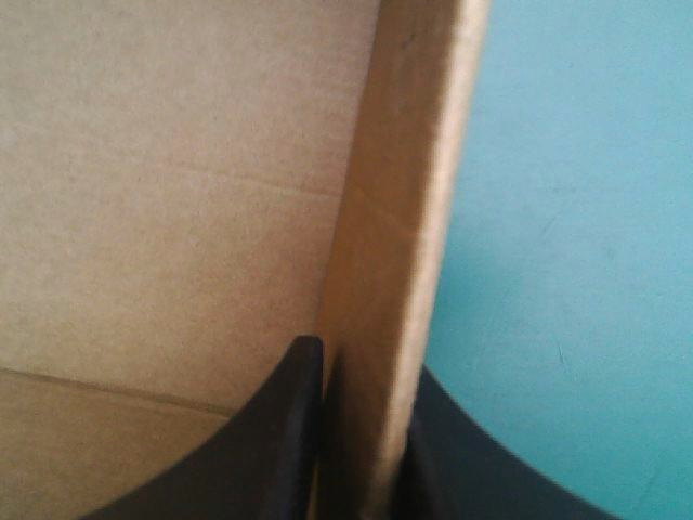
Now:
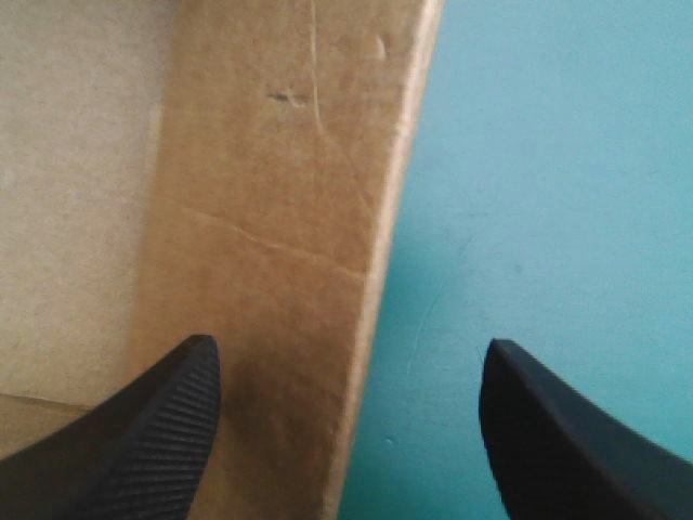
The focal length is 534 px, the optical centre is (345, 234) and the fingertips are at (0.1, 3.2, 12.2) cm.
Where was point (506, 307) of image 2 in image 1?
[593, 297]
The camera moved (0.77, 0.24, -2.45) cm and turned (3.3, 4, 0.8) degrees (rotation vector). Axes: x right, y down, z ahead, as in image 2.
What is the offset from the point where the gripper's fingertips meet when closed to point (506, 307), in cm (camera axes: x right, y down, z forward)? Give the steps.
In image 1: (593, 297)
Lens distortion: small
With the camera's turn undone = (593, 297) rotated by (-3.3, -4, -0.8) degrees = (552, 323)
Disparity in x = 552 − 506 = 46 px
Pixels from centre = 552 − 345 = 207 px
Depth = (focal length × move right − pixels from centre × move ahead) / disparity = (534 × 0.77 − 207 × (-2.45)) / 46 = (411.18 − (-507.15)) / 46 = 918.33 / 46 = 20.0 cm
Right of the camera = (x − centre x) × depth / focal length = (506 − 345) × 20.0 / 534 = 6.0 cm
Down from the camera = (y − centre y) × depth / focal length = (307 − 234) × 20.0 / 534 = 2.7 cm
From the fingertips = (right, down, depth) − fingertips = (6.0, 2.7, 20.0) − (0.1, 3.2, 12.2) = (5.9, -0.5, 7.8) cm
Would closing now pinch that exact spot? no
